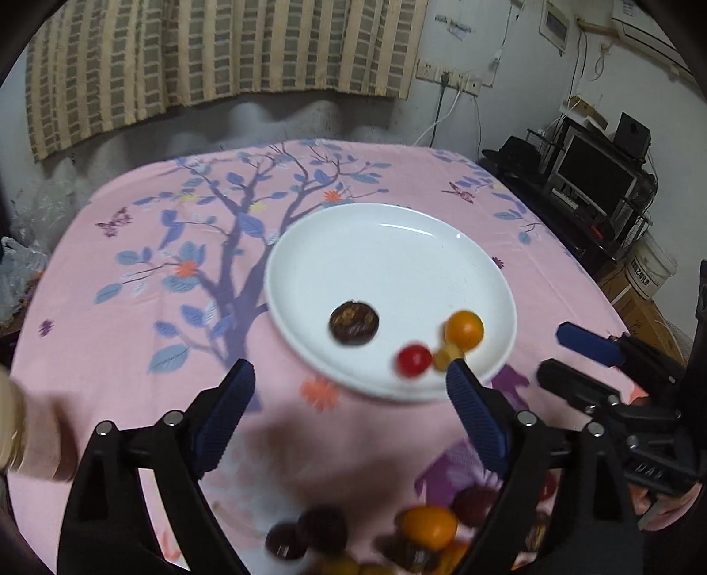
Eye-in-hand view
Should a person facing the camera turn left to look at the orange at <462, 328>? Yes.
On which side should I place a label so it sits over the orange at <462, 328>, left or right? Right.
